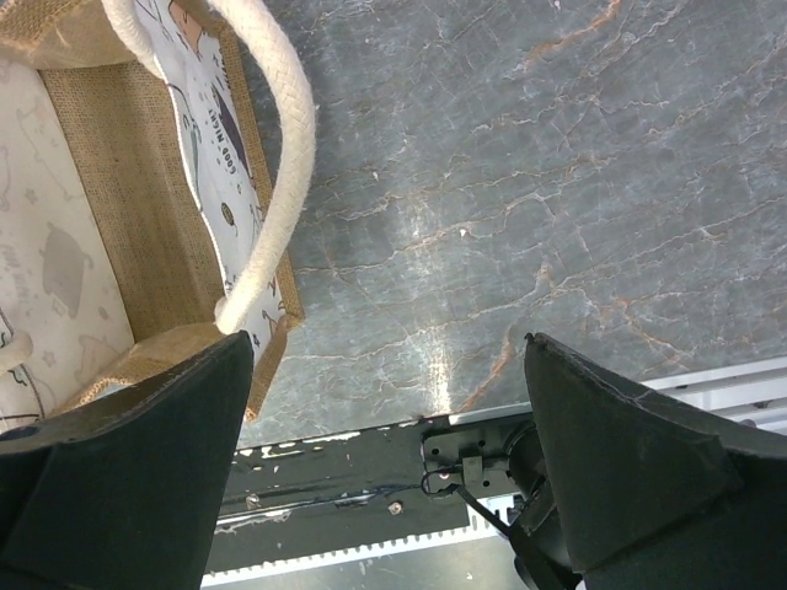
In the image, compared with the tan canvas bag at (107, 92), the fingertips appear lower.
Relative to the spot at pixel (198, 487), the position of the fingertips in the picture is higher.
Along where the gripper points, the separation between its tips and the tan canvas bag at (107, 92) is 234 millimetres.
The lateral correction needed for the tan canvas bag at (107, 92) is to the left.
